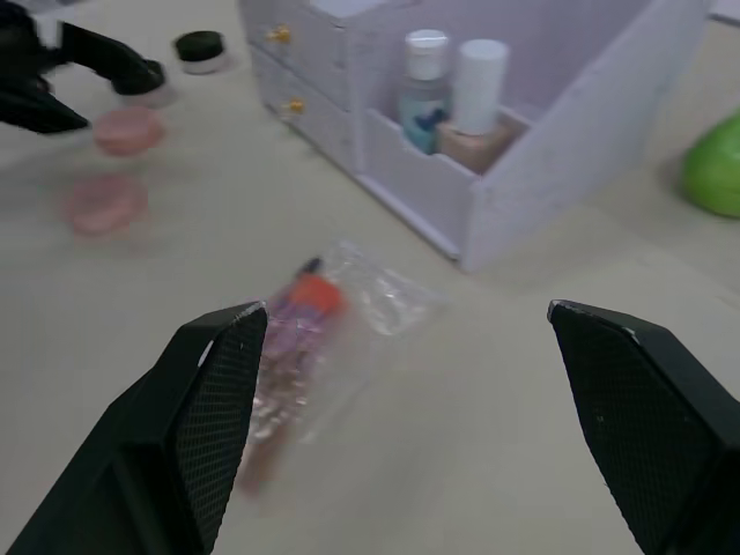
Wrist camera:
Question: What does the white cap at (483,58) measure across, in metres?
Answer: Around 0.025m, I'd say.

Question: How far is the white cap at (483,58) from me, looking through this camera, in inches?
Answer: Its depth is about 8.9in.

